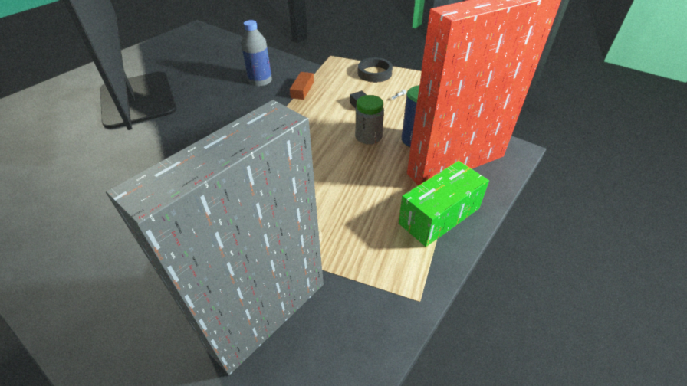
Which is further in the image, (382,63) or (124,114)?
(382,63)

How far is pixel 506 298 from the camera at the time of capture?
159.8 centimetres

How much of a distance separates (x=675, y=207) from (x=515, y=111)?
5.880 feet

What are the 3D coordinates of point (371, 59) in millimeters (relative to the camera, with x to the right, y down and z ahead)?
(78, -374, 1092)

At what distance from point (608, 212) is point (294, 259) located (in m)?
1.962

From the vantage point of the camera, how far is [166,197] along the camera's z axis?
0.316 m

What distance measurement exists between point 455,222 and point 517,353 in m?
1.030

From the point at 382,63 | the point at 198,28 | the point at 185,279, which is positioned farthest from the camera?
the point at 198,28

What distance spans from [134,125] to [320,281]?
0.634m

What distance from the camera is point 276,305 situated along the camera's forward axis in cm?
53.1

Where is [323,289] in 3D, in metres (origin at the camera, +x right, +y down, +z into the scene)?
(-0.032, 0.151, 0.613)

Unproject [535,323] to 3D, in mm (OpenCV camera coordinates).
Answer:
(748, 509, 1521)

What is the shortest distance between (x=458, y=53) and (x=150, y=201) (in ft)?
1.543

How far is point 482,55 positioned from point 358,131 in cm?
31.3

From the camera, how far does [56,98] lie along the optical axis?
1.014 metres

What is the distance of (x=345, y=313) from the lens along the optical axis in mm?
584

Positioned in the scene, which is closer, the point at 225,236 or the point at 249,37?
the point at 225,236

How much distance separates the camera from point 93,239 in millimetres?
688

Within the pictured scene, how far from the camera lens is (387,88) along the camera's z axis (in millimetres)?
1028

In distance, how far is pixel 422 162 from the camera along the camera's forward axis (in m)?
0.725

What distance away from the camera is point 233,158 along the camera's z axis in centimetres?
35.0

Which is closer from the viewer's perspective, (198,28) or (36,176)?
(36,176)

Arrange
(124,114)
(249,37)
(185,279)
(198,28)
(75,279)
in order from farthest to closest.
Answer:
(198,28), (249,37), (124,114), (75,279), (185,279)
